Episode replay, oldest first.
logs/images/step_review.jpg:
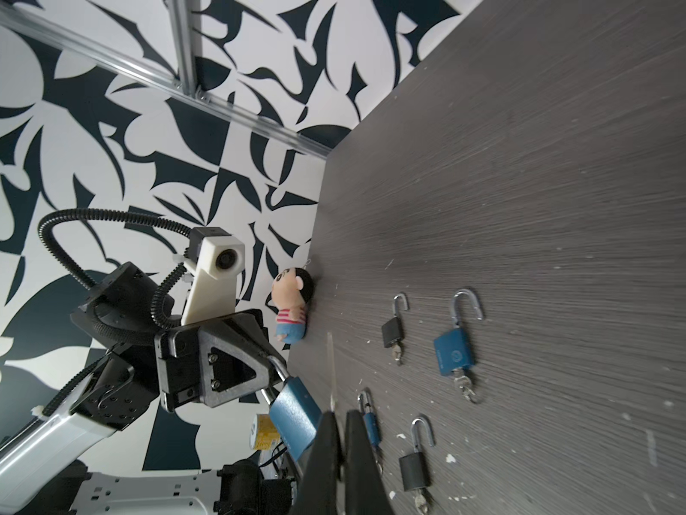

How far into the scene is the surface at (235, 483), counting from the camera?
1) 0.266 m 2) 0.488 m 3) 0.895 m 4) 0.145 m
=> 2
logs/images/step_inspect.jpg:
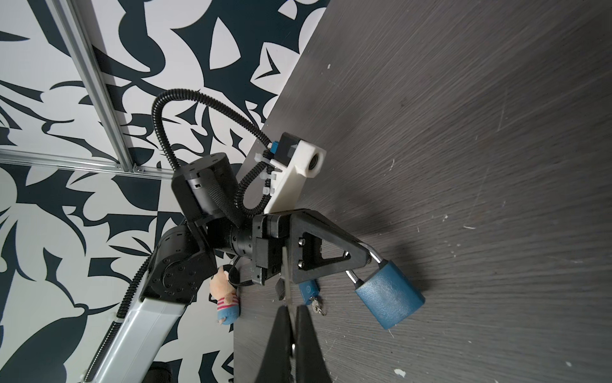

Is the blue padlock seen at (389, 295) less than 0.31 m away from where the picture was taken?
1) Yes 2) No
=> 1
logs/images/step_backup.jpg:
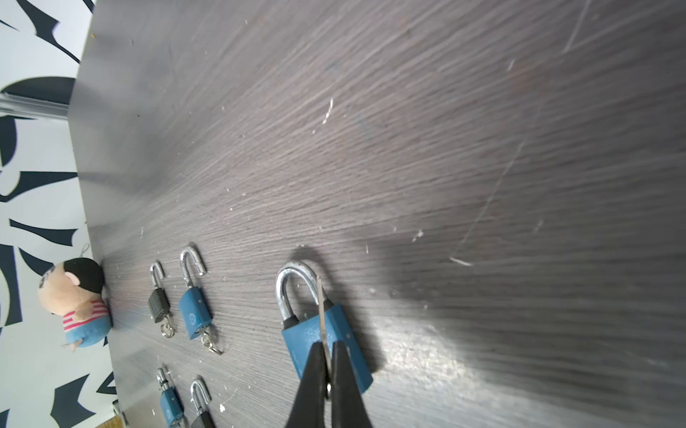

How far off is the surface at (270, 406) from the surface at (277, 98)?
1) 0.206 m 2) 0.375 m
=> 1
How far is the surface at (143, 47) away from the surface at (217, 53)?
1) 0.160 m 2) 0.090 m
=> 1
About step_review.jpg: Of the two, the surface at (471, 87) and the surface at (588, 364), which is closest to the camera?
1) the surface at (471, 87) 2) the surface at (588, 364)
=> 2
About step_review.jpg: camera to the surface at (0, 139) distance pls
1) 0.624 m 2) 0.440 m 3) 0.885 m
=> 1
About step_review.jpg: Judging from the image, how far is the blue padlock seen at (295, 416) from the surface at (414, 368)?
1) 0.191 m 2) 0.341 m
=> 1
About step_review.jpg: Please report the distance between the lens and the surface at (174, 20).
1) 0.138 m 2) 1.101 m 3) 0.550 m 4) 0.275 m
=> 3
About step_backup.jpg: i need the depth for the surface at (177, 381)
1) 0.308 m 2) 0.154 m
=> 1
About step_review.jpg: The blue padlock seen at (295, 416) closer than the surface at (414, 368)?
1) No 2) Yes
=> 2
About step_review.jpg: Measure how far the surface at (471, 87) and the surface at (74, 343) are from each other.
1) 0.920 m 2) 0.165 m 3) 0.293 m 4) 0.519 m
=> 1
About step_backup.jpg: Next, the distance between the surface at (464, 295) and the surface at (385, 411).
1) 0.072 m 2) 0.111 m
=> 1
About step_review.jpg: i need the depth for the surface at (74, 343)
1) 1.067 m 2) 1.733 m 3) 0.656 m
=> 3
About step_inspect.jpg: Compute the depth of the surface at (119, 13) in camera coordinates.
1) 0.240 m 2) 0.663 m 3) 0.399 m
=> 3
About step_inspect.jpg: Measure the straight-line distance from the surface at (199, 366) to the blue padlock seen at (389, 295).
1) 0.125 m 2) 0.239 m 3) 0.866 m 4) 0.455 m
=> 3
